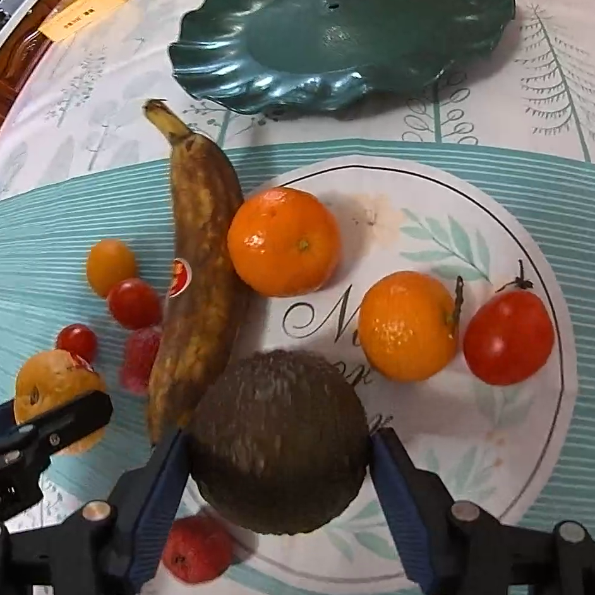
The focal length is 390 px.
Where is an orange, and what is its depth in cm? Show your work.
Location: (283, 234)
Edge pixels: (230, 256), (338, 227)
Span in the image = √((338 - 230)² + (256 - 227)²) = 112 px
Physical span ≈ 4.5 cm
Depth = focal length · physical span / span in the image = 390 · 4.5 / 112 = 15.7 cm
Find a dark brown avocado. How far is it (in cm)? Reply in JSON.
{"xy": [279, 453], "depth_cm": 9.8}
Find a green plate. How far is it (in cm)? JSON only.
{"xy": [321, 23], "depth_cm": 20.0}
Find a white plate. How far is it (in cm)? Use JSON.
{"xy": [493, 442], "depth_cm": 13.4}
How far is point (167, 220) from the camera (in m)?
0.22
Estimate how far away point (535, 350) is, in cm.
11.4
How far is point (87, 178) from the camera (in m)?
0.27
